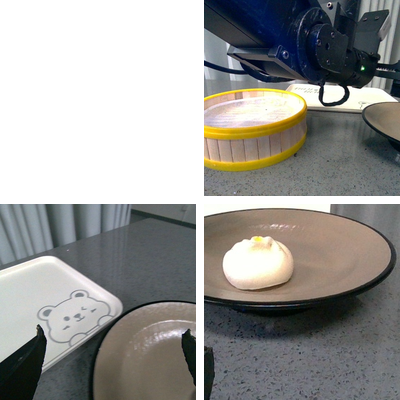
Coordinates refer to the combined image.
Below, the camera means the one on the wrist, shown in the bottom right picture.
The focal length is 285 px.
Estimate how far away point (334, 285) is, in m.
0.209
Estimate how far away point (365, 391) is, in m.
0.176
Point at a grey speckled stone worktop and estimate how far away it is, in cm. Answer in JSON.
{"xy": [371, 360], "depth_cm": 20.0}
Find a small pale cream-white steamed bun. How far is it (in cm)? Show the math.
Position in the image: (258, 263)
Opposite edges: (223, 269), (292, 255)
Span in the image = √((292 − 223)² + (269 − 255)²) = 70 px
Physical span ≈ 5.7 cm
Distance = focal length × physical span ÷ span in the image = 285 × 5.7 ÷ 70 = 23.2 cm
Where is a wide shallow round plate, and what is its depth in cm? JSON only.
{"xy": [346, 248], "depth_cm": 29.2}
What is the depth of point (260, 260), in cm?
21.8
